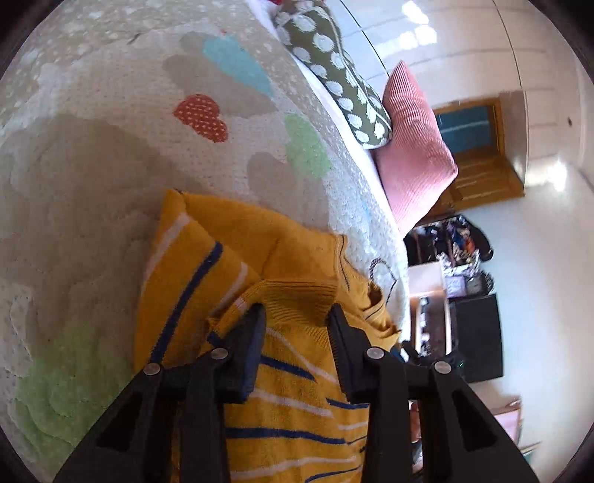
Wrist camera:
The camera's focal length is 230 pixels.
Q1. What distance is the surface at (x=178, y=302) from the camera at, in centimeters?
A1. 8.4 centimeters

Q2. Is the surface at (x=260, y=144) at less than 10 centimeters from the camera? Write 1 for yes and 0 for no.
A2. 0

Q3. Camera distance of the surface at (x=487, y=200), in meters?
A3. 1.884 meters

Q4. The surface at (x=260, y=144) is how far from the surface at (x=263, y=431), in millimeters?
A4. 201 millimeters

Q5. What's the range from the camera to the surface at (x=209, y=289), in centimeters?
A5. 9.4 centimeters

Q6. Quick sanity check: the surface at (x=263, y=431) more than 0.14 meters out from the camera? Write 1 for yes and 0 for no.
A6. 0

